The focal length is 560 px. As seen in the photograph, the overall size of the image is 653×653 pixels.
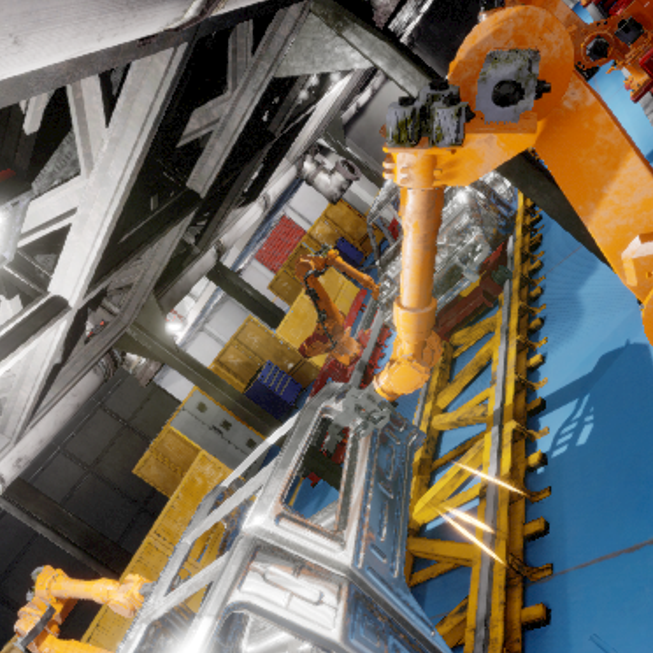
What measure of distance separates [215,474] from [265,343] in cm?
434

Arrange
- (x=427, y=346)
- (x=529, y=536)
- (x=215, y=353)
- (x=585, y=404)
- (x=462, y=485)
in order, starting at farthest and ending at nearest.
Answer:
(x=215, y=353)
(x=462, y=485)
(x=585, y=404)
(x=529, y=536)
(x=427, y=346)

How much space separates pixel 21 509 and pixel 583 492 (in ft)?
27.5

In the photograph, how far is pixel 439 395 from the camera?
6.36 meters

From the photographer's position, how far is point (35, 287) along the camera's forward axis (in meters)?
3.55

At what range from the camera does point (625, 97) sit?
341 inches

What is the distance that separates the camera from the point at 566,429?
4.42m

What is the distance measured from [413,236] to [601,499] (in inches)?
93.0

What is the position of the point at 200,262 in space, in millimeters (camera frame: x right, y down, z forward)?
(-1848, -899, 8085)

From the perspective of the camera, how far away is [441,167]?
2.14m

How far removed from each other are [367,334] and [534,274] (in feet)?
12.1

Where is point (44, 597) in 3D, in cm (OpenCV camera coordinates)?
(-241, 232, 440)

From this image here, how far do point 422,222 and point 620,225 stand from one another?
75cm

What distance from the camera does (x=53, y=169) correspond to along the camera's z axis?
4034mm

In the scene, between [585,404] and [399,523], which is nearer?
[399,523]

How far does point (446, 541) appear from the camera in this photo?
432cm

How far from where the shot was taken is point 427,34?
23875mm

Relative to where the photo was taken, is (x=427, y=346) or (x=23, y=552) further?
(x=23, y=552)

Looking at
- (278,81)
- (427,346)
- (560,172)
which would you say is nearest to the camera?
(560,172)

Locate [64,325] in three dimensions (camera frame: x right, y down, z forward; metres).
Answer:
(-1.82, 0.00, 3.73)

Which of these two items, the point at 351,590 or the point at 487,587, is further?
the point at 487,587

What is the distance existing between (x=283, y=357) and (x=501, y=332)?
8316mm

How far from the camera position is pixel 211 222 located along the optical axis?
25.4 feet
